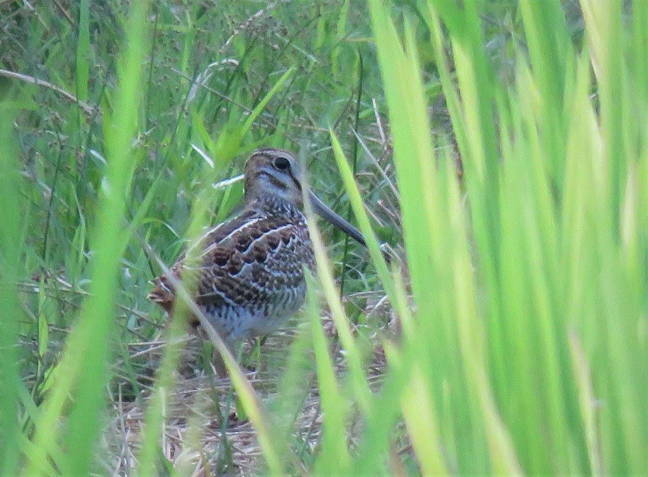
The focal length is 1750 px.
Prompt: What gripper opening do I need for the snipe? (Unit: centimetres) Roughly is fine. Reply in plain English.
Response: Probably around 8 cm.

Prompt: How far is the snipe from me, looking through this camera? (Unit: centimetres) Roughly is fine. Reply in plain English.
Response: Roughly 127 cm from the viewpoint.

